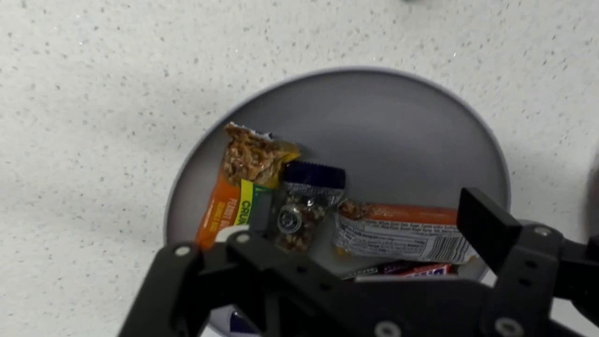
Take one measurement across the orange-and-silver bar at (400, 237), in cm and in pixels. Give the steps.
True size ≈ 4.0 cm
Edges: (399, 259), (404, 205)
Size in the image = √((404 − 399)² + (259 − 205)²) = 54 px
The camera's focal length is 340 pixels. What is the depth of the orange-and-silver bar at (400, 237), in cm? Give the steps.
Distance = focal length × true size / size in the image = 340 × 4.0 / 54 = 25.2 cm
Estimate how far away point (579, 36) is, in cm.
23.2
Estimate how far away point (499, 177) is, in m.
0.26
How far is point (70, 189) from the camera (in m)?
0.24
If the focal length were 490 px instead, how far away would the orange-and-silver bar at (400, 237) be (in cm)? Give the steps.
Distance = focal length × true size / size in the image = 490 × 4.0 / 54 = 36.3 cm
